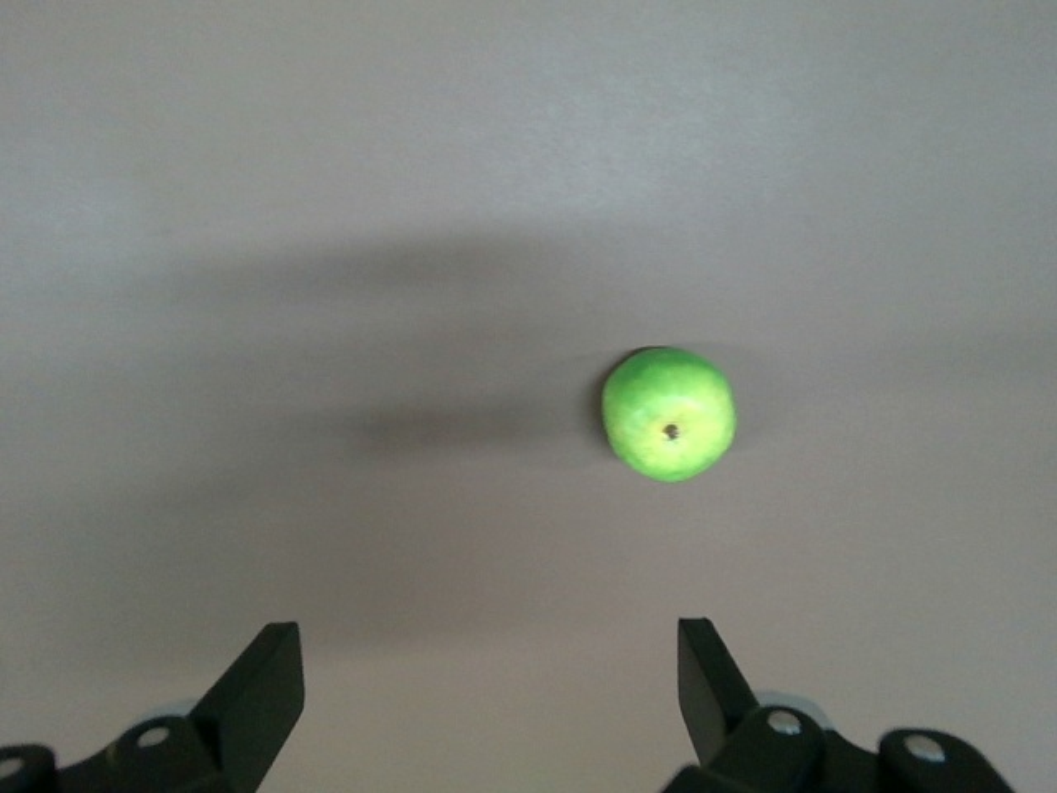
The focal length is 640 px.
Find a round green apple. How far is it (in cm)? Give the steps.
Pixel: (669, 417)
Edge pixels: (648, 350), (690, 477)
Size in the image = sqrt((690 - 648)**2 + (477 - 350)**2) = 134 px
Physical size ~ 8.0 cm
Depth = focal length * physical size / size in the image = 640 * 8.0 / 134 = 38.2 cm
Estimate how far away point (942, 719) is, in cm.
50.9
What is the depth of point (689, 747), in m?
0.51
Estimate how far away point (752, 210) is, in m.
0.39
